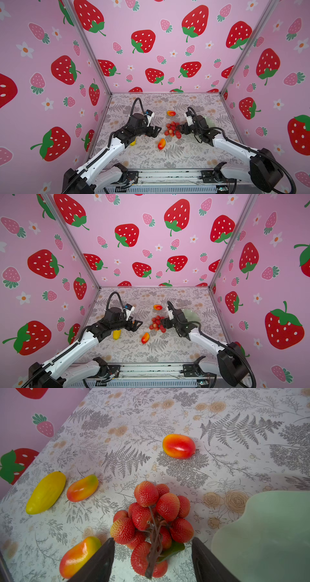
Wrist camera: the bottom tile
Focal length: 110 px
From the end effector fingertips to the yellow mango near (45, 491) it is 36 centimeters.
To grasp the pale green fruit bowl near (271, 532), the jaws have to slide right.
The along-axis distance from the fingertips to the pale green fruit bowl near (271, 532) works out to 4 centimeters.
